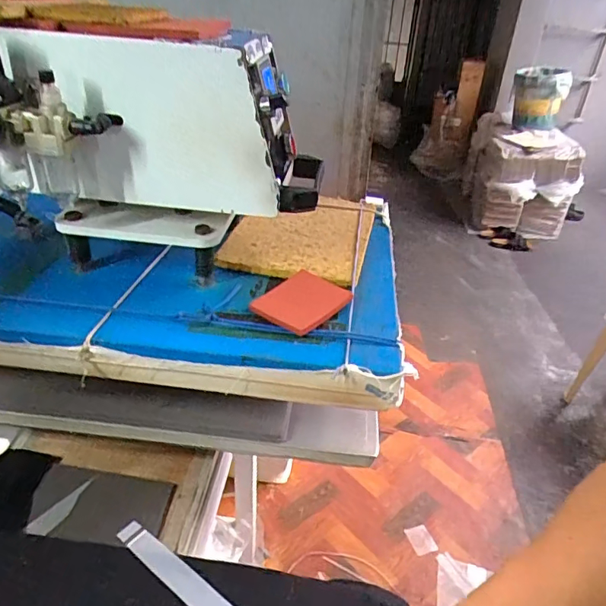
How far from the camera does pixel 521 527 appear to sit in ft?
4.943

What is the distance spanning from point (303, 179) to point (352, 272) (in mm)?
137

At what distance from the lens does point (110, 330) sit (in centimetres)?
49.6

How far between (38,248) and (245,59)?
0.367 m

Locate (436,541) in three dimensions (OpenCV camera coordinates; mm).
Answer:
(392, 700, 1435)

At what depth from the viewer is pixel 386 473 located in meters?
1.636

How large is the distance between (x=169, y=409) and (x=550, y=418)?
1.831m

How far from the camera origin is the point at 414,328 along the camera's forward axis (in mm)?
2437

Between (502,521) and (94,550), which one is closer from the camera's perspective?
(94,550)

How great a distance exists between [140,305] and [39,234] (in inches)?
8.84

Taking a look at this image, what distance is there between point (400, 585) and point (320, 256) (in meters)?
1.094

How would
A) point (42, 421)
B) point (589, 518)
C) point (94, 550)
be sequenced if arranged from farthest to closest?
point (42, 421) > point (94, 550) > point (589, 518)

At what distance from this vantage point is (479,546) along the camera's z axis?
1.437 metres

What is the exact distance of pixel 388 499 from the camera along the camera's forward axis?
1550 millimetres

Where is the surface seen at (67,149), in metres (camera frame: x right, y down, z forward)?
(-0.223, -0.145, 0.463)

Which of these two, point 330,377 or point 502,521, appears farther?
point 502,521

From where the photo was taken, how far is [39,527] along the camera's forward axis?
1.762ft

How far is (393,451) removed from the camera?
1727mm

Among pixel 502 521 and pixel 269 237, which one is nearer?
pixel 269 237

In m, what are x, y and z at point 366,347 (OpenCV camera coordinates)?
(0.065, 0.045, 0.497)

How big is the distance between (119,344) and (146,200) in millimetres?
158

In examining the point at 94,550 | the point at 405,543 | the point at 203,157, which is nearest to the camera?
the point at 94,550

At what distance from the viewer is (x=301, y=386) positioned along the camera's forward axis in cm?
48.5
